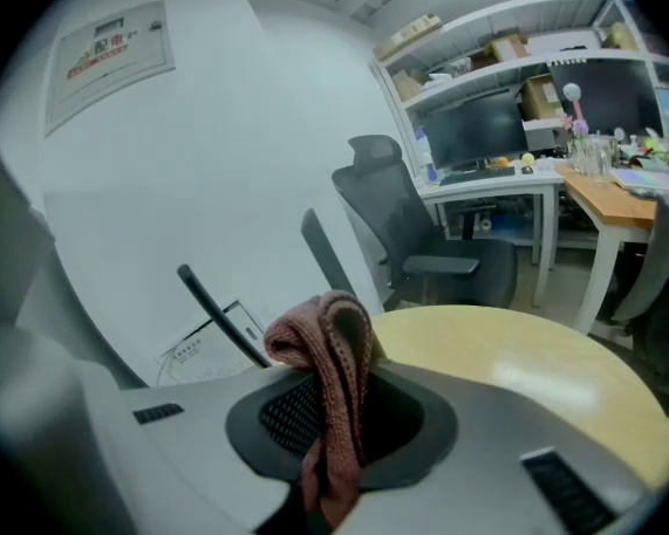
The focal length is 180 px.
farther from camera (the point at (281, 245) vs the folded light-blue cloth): folded light-blue cloth not found
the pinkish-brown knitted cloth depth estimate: 7.8cm
